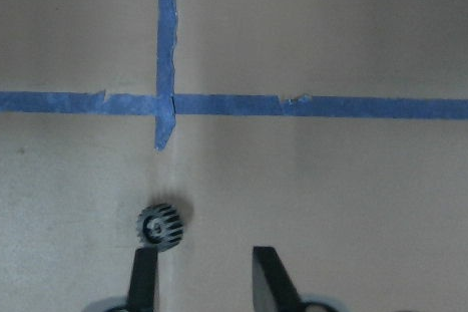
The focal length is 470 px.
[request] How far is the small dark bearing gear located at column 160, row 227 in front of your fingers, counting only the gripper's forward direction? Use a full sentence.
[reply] The along-axis distance from the fingertips to the small dark bearing gear located at column 160, row 227 works out to 7 cm.
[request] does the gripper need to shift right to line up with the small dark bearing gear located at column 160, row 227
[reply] No
